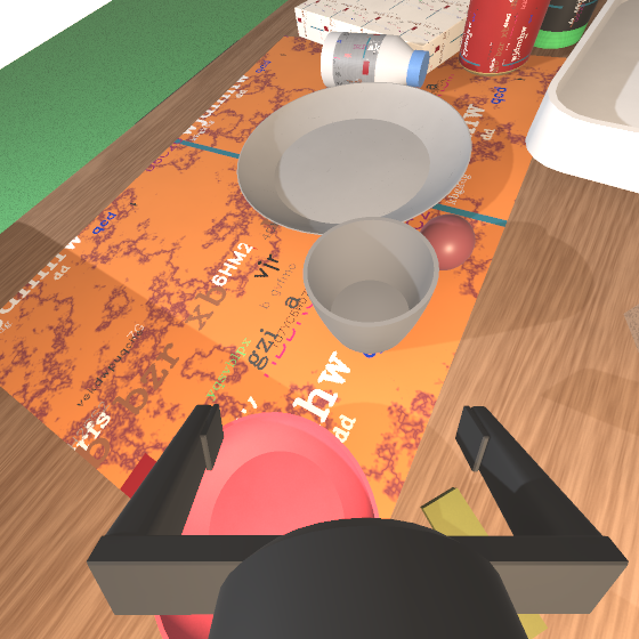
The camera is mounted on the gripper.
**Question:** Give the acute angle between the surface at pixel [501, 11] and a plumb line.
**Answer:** 0 deg

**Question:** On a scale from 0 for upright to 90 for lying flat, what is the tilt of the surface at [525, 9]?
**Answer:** 0 deg

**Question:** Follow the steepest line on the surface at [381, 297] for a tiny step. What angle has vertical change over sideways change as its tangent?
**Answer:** 0 deg

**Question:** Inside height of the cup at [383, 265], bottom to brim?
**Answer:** 2.2 inches

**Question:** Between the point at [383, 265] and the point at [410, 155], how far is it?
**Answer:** 5.8 inches

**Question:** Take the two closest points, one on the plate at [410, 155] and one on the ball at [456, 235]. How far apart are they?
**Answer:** 0.4 inches

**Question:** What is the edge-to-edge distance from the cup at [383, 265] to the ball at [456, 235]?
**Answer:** 0.8 inches

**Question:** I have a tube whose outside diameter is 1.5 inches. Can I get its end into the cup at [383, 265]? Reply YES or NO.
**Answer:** YES

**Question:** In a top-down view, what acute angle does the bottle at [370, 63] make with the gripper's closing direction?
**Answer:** 28 deg

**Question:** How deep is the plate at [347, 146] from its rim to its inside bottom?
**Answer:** 0.8 inches

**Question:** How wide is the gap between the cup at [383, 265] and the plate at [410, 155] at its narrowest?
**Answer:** 1.0 inches

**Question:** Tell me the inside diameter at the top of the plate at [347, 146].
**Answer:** 8.3 inches

